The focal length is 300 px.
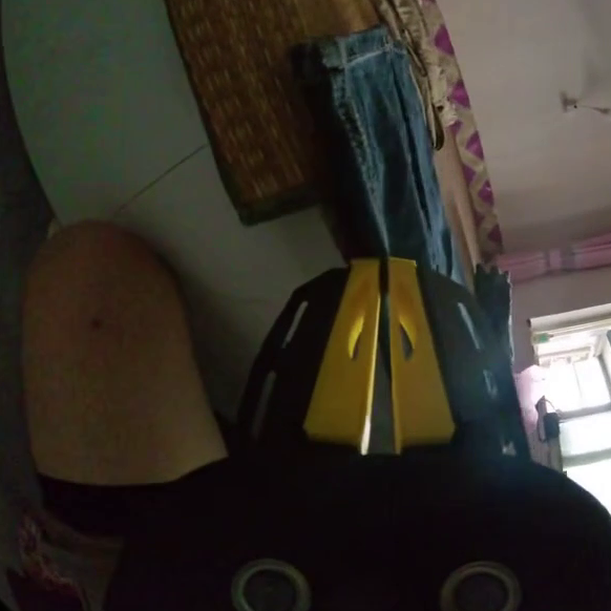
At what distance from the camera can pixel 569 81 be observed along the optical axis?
43.98 inches

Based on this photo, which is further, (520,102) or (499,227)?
(499,227)

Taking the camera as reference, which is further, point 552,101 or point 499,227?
point 499,227

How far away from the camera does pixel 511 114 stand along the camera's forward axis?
154.1 cm

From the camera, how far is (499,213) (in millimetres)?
2095

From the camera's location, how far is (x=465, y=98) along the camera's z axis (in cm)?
162.8

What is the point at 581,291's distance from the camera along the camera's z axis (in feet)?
5.498

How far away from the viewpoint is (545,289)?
1889 mm

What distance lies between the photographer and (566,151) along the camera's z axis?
148.0cm

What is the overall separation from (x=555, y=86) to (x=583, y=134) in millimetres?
461

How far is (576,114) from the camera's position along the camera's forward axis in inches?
49.13

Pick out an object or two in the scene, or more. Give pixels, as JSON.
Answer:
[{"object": "bed", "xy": [78, 58]}, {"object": "jeans", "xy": [382, 153]}]

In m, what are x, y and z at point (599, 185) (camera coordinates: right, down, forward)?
(2.388, -0.930, 1.472)

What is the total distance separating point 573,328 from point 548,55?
213.9cm

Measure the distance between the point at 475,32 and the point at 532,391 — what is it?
245.2 cm

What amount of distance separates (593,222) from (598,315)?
34.93 inches

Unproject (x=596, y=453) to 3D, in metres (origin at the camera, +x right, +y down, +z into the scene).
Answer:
(1.720, 1.070, 1.165)

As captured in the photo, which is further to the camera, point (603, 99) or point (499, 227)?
point (499, 227)
